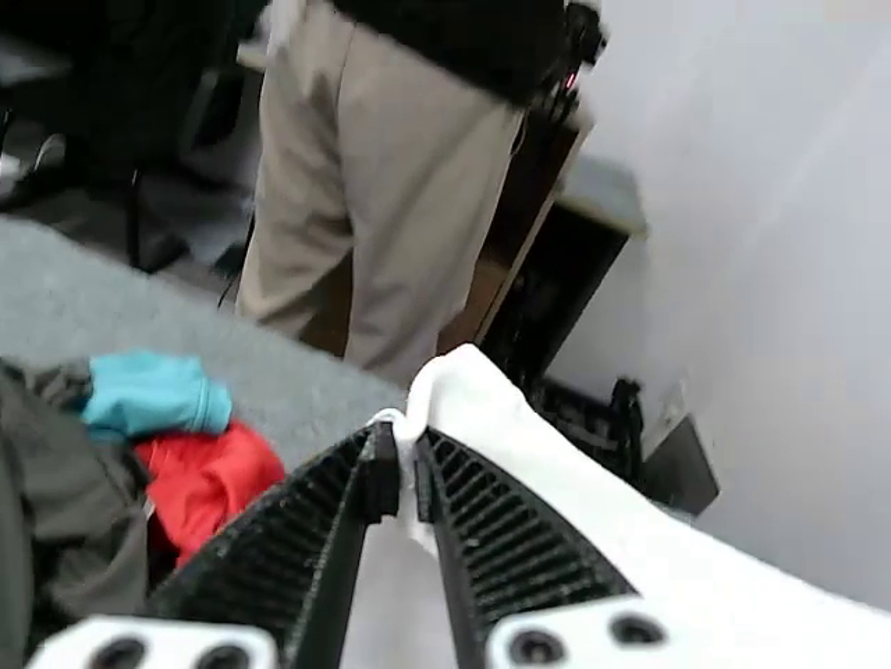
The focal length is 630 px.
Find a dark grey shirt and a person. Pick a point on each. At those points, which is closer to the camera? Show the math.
Dark grey shirt: at (56, 501), depth ~ 41.8 cm
Person: at (377, 181), depth ~ 74.6 cm
Comparison: 41.8 < 74.6
Closer: dark grey shirt
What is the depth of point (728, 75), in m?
1.309
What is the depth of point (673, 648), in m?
0.069
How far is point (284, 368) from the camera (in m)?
0.668
